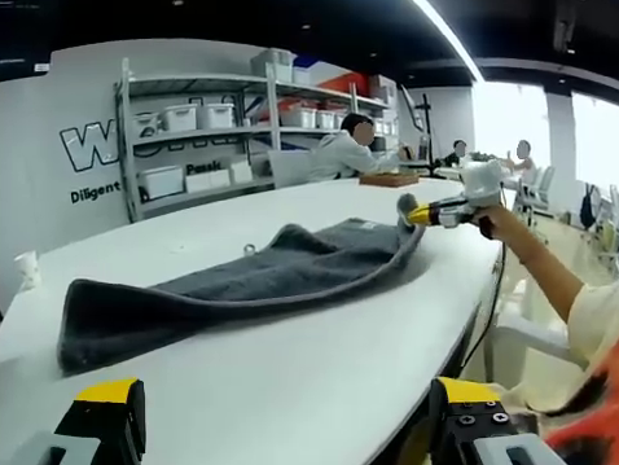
The range from the camera to point (341, 141) is 75in.
The range from the camera to point (92, 83) is 69in.
Going straight from point (92, 83) to the large white oval table seen at (290, 381) covers 119in.
